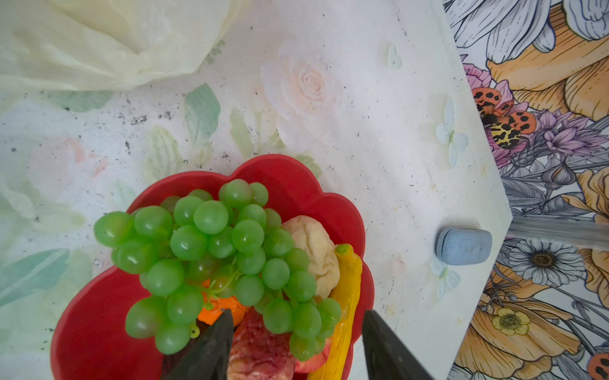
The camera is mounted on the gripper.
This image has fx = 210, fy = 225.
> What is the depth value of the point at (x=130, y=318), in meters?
0.107 m
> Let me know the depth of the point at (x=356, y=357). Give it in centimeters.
30.6 cm
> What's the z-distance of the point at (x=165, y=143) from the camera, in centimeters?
18.4 cm
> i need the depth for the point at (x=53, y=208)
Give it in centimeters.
15.3 cm
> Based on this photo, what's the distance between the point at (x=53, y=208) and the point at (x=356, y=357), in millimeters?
365 mm
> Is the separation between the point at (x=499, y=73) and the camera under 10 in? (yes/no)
No
